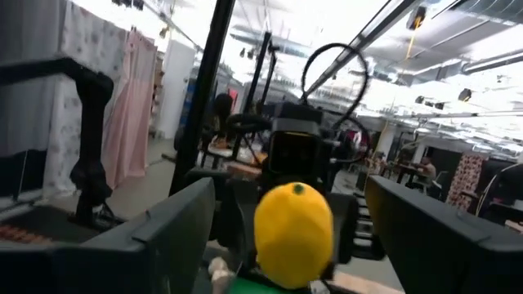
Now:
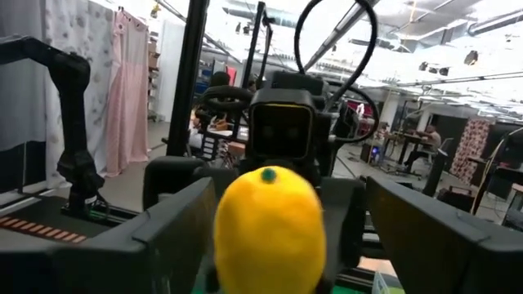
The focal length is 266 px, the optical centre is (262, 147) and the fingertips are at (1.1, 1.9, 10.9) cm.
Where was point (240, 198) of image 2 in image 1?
[277, 204]
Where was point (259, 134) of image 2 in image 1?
[277, 155]
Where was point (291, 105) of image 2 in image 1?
[303, 134]
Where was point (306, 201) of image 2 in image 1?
[323, 208]
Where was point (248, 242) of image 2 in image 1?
[282, 233]
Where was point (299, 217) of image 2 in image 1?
[319, 219]
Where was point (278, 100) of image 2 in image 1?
[294, 129]
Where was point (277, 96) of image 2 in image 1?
[293, 126]
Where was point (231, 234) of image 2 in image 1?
[269, 228]
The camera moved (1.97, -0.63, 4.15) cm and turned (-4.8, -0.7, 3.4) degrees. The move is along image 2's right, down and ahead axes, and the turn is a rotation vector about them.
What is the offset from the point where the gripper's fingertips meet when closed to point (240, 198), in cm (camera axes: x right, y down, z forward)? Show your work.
Match in image 1: (277, 204)
Lens distortion: small
Corrected for the turn = (277, 204) rotated by (4.8, 0.7, -3.4) degrees = (283, 180)
Disparity in x = 283 − 240 = 43 px
Pixels from centre = 283 − 262 = 21 px
Depth = (focal length × move right − pixels from centre × move ahead) / disparity = (266 × 1.97 − 21 × 4.15) / 43 = (524.02 − 87.15) / 43 = 436.87 / 43 = 10.2 cm
Right of the camera = (x − centre x) × depth / focal length = (240 − 262) × 10.2 / 266 = -0.8 cm
Down from the camera = (y − centre y) × depth / focal length = (198 − 147) × 10.2 / 266 = 2.0 cm
Offset = (right, down, depth) − fingertips = (-0.8, 2.0, 10.2) − (1.1, 1.9, 10.9) = (-1.9, 0.1, -0.7) cm
Would the fingertips close on that exact spot? yes
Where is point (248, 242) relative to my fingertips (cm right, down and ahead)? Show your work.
Match in image 1: (282, 233)
Lens distortion: small
Corrected for the turn = (282, 233) rotated by (4.8, 0.7, -3.4) degrees = (289, 208)
Disparity in x = 289 − 248 = 41 px
Pixels from centre = 289 − 262 = 27 px
Depth = (focal length × move right − pixels from centre × move ahead) / disparity = (266 × 1.97 − 27 × 4.15) / 41 = (524.02 − 112.05) / 41 = 411.97 / 41 = 10.0 cm
Right of the camera = (x − centre x) × depth / focal length = (248 − 262) × 10.0 / 266 = -0.5 cm
Down from the camera = (y − centre y) × depth / focal length = (242 − 147) × 10.0 / 266 = 3.6 cm
Offset = (right, down, depth) − fingertips = (-0.5, 3.6, 10.0) − (1.1, 1.9, 10.9) = (-1.6, 1.7, -0.9) cm
Would the fingertips close on that exact spot? maybe
